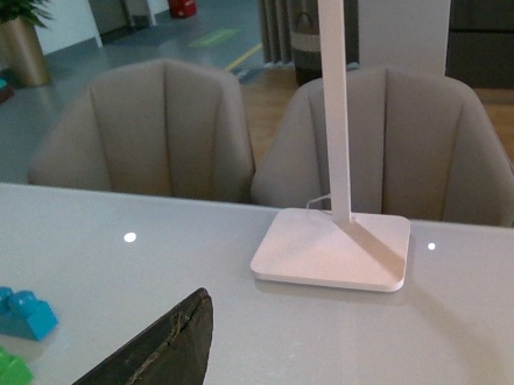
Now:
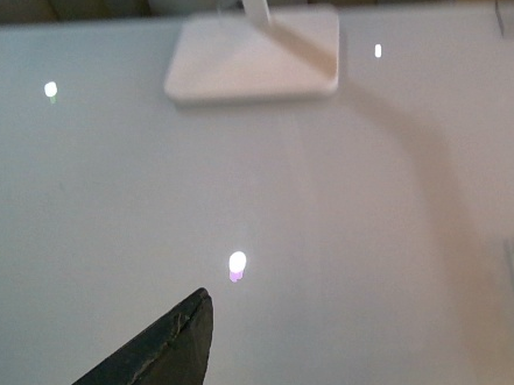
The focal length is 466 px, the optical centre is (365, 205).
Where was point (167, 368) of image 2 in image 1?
on the gripper
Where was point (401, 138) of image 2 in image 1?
[457, 346]
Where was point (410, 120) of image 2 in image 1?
[467, 329]
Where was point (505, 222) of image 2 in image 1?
out of view
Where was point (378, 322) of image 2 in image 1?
out of view
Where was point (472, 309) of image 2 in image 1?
out of view
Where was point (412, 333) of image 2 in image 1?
out of view
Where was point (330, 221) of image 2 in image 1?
out of view
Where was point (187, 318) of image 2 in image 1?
on the gripper
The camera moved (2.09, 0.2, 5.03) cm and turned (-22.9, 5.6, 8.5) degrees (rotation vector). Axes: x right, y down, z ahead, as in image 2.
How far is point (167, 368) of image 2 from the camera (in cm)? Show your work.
In image 1: it moves with the camera, so can't triangulate
Estimated depth ≈ 7.9 cm
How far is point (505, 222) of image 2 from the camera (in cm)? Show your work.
In image 1: out of view, so can't triangulate
Estimated depth ≈ 48.6 cm
